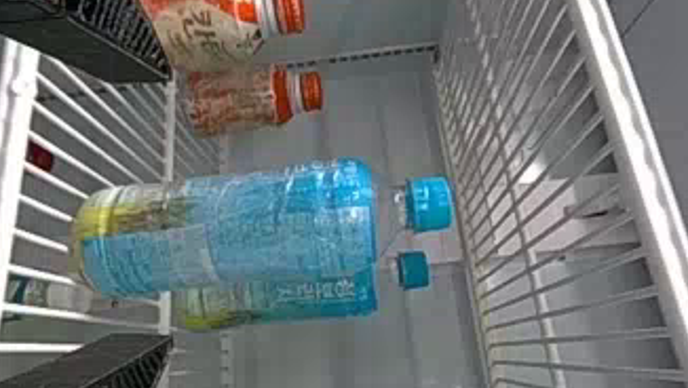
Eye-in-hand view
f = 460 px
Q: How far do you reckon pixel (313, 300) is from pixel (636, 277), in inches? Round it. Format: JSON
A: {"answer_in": 15}
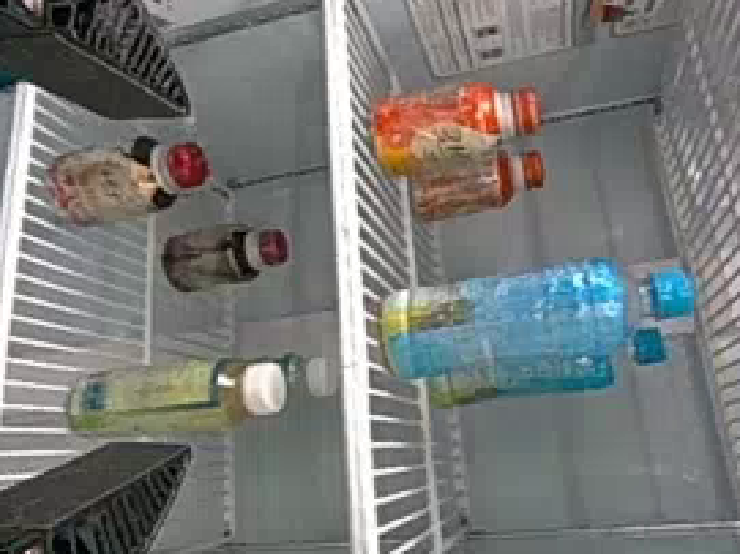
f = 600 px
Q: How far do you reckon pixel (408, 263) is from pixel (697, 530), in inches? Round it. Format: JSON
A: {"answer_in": 15}
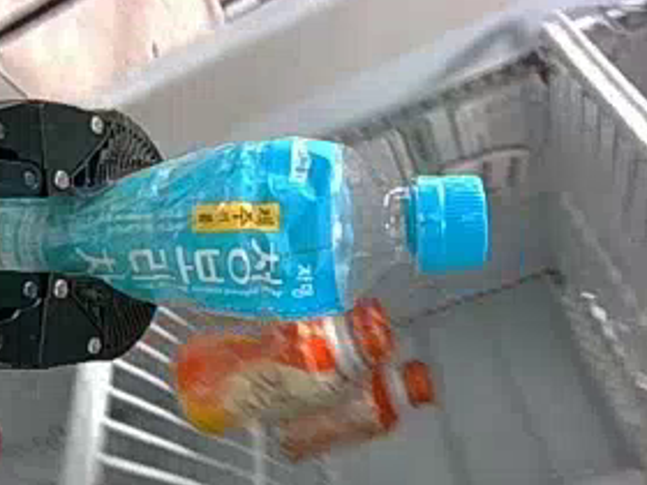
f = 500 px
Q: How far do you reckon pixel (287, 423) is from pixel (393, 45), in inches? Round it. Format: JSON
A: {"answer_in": 11}
